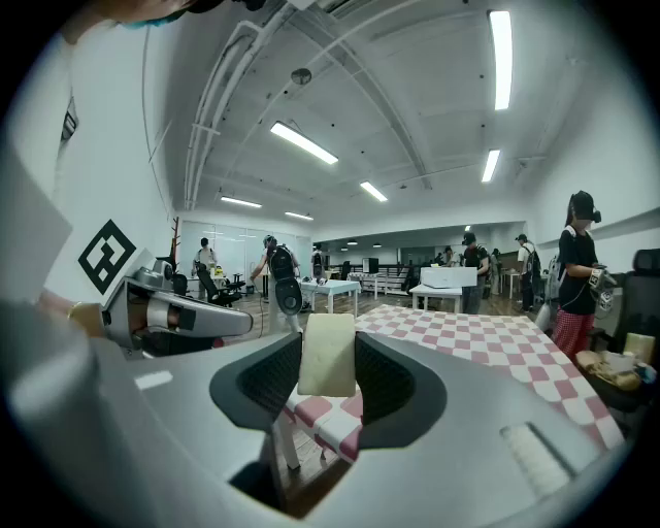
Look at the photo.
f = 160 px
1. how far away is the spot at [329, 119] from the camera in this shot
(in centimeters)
221.0
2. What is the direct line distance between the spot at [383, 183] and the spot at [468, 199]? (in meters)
2.501
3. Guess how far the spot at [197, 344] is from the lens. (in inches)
5.0
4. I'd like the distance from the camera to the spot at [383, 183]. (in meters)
4.302
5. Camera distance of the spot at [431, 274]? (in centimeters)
173.9
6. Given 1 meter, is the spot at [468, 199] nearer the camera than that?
no
